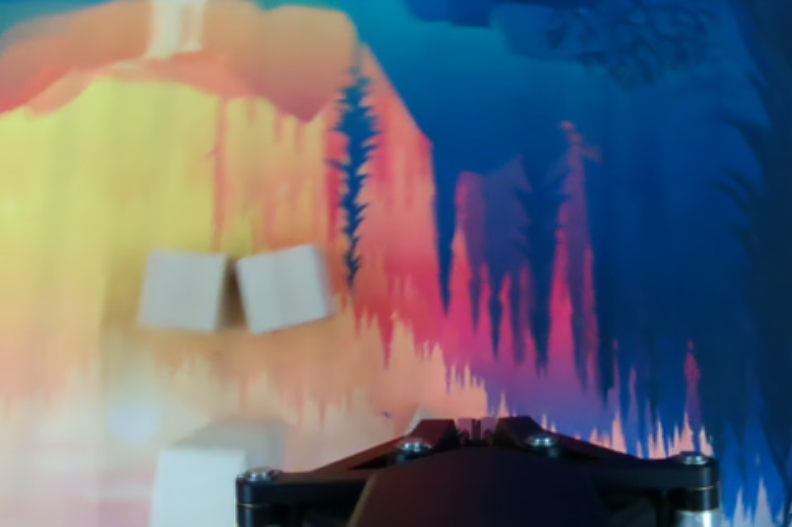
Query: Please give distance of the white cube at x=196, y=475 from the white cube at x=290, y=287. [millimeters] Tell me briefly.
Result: About 77mm, straight-line.
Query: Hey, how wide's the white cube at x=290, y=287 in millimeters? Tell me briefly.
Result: roughly 34mm
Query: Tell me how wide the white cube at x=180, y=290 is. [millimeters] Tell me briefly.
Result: Best guess: 31mm.
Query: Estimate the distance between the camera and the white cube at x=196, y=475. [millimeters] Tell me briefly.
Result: The white cube at x=196, y=475 sits about 260mm away.
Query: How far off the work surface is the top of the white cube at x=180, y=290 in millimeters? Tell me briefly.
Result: It reaches 29mm.
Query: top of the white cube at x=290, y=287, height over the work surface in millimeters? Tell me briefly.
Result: Its top is 29mm up.
